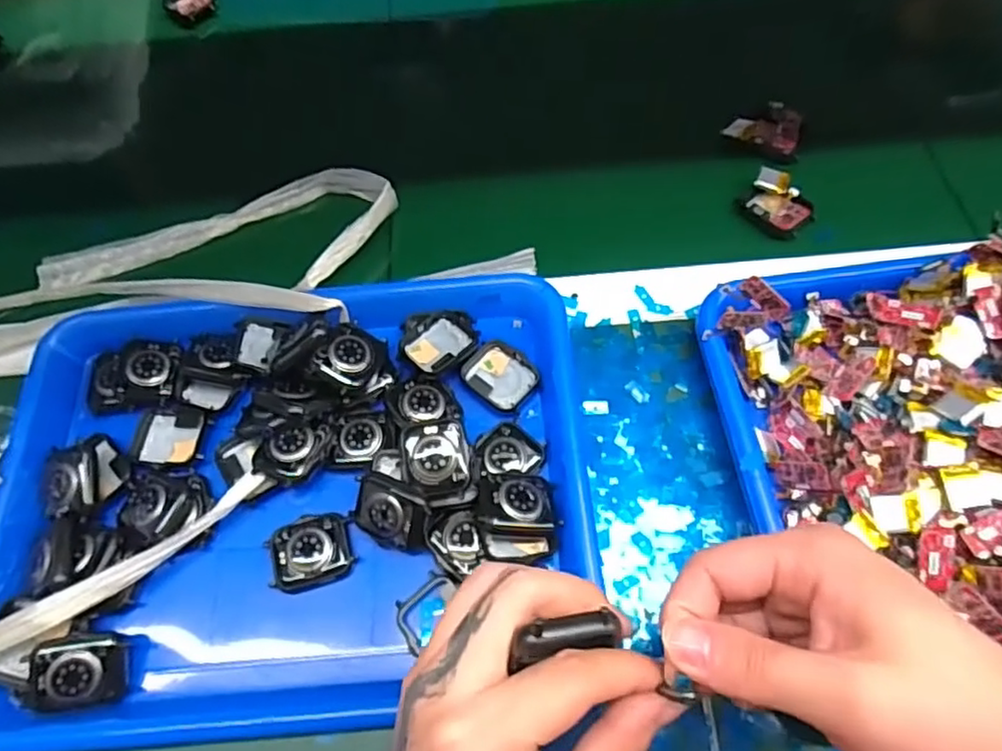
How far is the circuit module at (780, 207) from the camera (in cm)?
46.3
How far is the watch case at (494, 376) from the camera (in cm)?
40.2
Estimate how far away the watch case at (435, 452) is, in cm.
36.2
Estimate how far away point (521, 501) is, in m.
0.345
